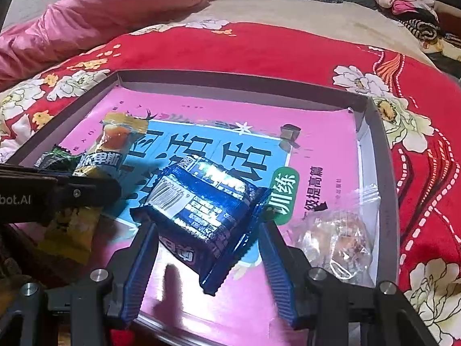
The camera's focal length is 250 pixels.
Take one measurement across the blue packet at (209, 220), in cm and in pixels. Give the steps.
Actual size ≈ 6.8 cm
Endpoints: (157, 180), (247, 249)
Apparent size = sqrt((247 - 157)^2 + (249 - 180)^2) = 113 px
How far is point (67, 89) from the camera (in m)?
0.299
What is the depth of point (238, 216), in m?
0.131
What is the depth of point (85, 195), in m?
0.131
